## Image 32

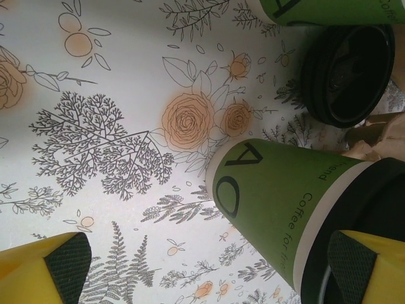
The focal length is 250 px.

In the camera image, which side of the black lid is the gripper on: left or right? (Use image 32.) left
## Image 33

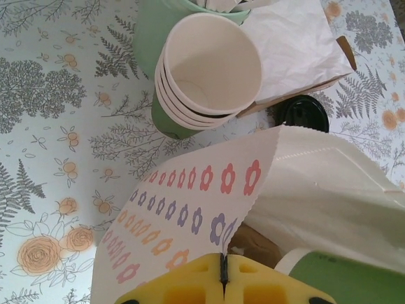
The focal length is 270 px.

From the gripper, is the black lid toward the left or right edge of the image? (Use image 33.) right
